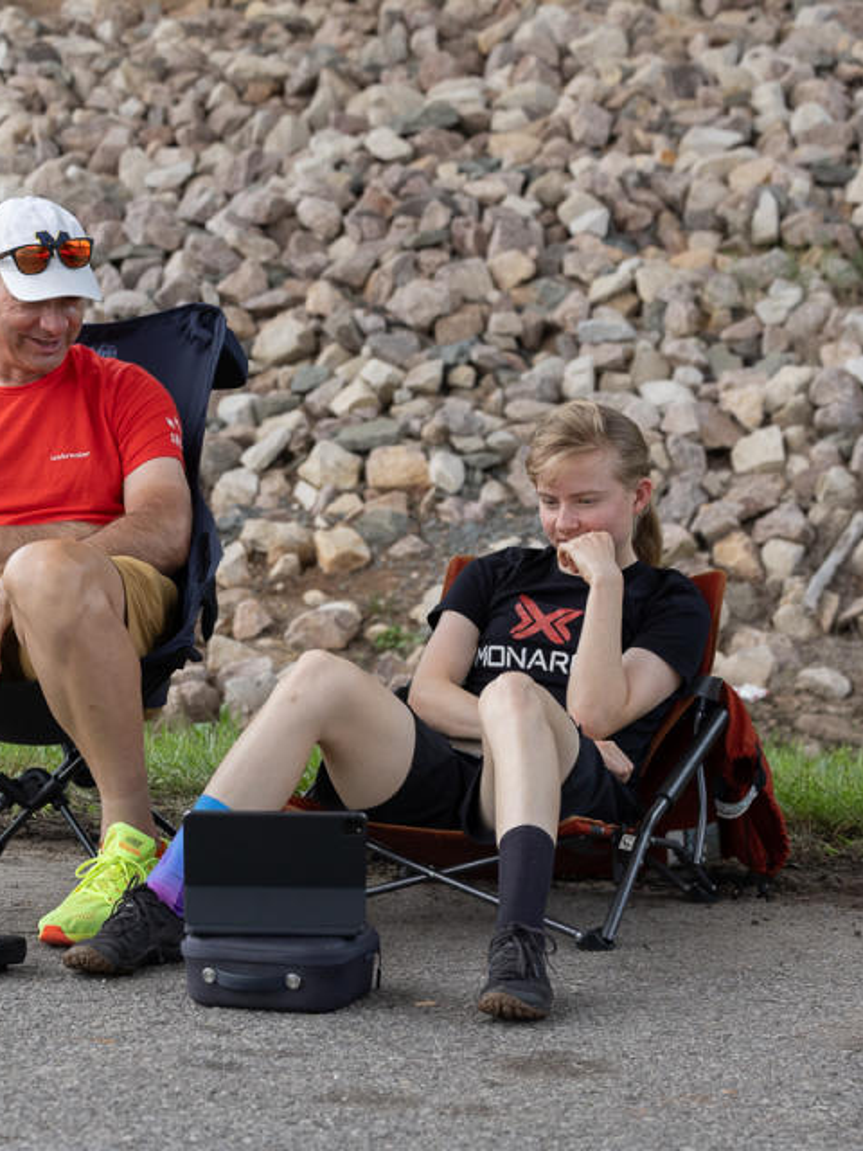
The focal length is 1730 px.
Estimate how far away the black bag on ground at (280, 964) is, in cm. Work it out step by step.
Edge pixels: (186, 976), (380, 968)
Real size ≈ 30.7 cm
Size in the image = √((380 − 186)² + (976 − 968)²) = 194 px
Distance from the camera = focal length × real size / size in the image = 1730 × 30.7 / 194 = 273.8 cm
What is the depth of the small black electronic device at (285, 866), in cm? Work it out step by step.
Edge pixels: (183, 873), (367, 873)
Real size ≈ 29.9 cm
Size in the image = 367 − 183 = 184 px
Distance from the camera = focal length × real size / size in the image = 1730 × 29.9 / 184 = 281.1 cm
